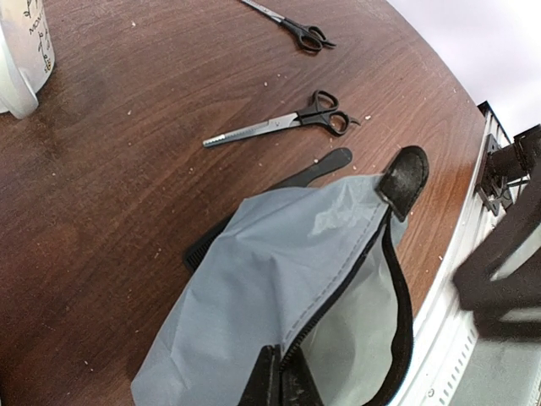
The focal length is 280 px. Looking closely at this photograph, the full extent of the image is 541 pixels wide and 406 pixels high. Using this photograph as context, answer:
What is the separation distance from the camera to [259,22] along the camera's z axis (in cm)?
28.2

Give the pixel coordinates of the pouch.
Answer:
(279, 280)

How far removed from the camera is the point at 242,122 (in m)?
0.234

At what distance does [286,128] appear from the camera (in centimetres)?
25.0

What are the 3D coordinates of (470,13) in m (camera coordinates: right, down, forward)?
(0.398, -0.407, 0.397)

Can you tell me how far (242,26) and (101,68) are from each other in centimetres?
15.9

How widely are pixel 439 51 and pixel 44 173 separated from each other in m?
0.704

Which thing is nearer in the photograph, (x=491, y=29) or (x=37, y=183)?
(x=37, y=183)

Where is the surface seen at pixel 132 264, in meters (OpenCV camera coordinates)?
(-0.097, 0.035, 0.171)

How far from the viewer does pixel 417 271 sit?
272 millimetres

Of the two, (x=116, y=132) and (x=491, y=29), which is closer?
(x=116, y=132)

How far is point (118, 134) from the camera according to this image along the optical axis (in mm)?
188

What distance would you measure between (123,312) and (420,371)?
282mm

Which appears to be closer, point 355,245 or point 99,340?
point 355,245

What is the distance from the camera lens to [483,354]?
0.290 meters

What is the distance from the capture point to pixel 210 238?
0.196 m

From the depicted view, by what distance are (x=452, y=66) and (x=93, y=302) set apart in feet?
2.398

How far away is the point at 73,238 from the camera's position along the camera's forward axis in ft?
0.518
